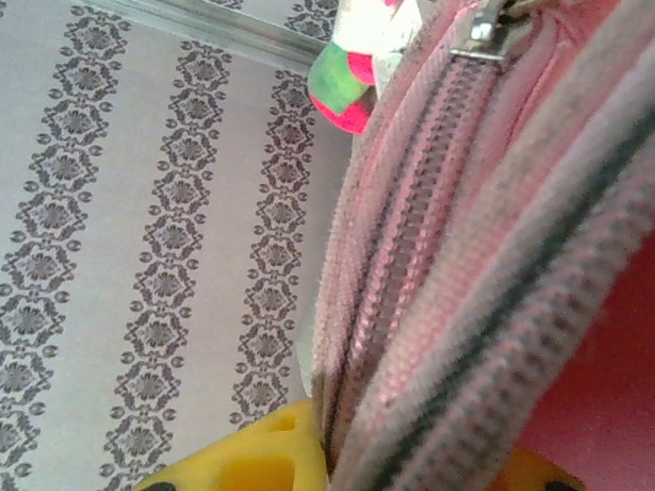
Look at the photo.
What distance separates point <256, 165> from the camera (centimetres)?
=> around 66.8 centimetres
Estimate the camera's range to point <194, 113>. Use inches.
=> around 25.6 inches
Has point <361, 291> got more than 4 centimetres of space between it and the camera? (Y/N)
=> Y
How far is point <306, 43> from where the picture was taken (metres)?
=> around 0.705 metres
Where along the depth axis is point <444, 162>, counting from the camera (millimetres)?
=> around 72 millimetres
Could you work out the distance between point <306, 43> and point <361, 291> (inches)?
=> around 27.6 inches
